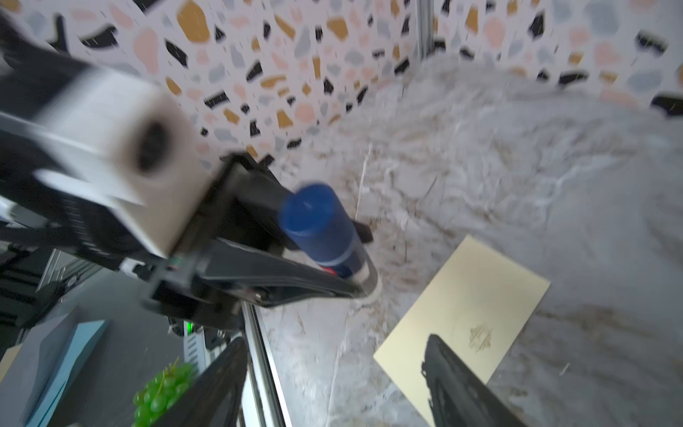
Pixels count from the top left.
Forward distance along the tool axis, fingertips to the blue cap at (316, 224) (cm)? 1.8 cm
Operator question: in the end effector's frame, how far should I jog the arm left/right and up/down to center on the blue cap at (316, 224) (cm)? left 0.6 cm; up 4.2 cm
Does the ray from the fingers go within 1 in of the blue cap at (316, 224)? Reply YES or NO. NO
